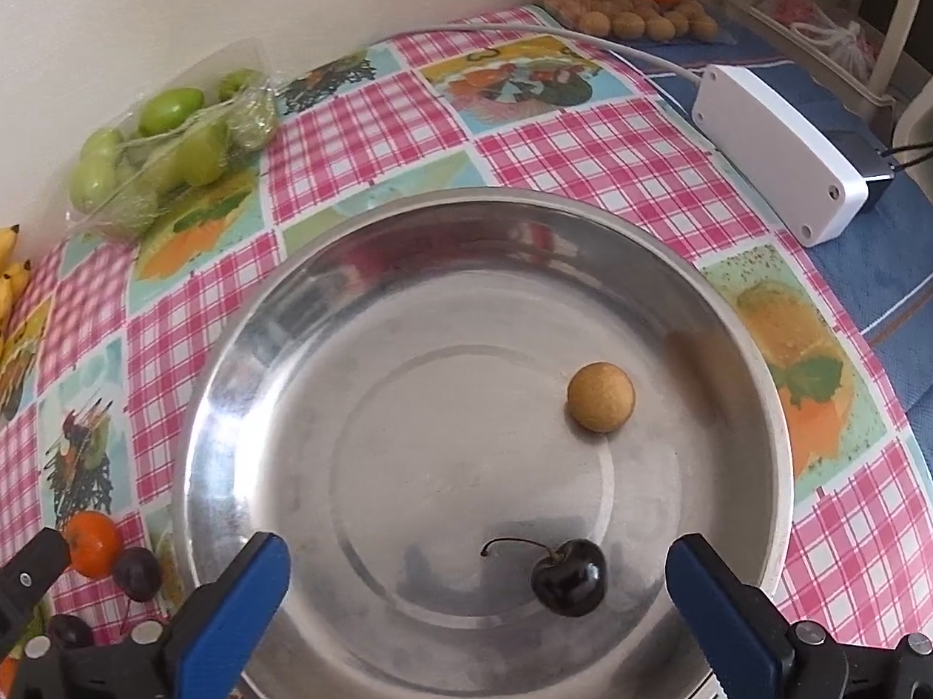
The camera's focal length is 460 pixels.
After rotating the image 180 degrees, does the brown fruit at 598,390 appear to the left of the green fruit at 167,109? yes
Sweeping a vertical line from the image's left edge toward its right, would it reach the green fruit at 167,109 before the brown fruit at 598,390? yes
